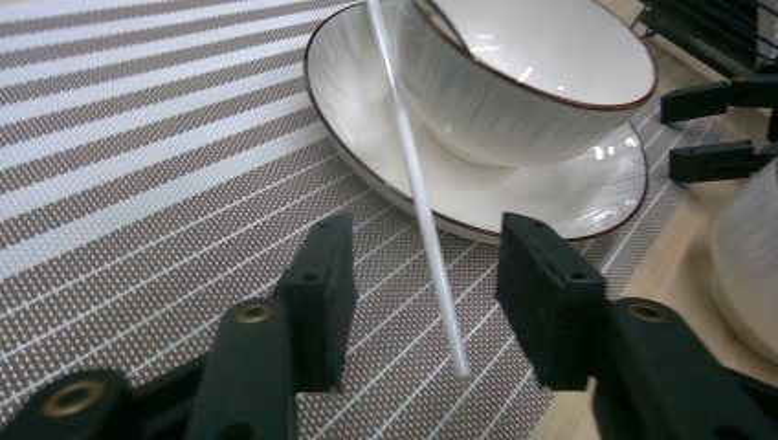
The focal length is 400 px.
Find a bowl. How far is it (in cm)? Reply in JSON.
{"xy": [527, 72], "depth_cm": 20.9}
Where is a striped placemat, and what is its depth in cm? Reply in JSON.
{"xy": [173, 171], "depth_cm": 16.5}
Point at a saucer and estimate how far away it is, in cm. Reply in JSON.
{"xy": [582, 195], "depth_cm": 20.6}
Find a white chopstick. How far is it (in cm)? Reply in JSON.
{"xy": [424, 224], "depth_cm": 13.4}
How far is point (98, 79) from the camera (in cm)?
18.4
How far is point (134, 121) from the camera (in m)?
0.175
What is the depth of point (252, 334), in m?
0.063
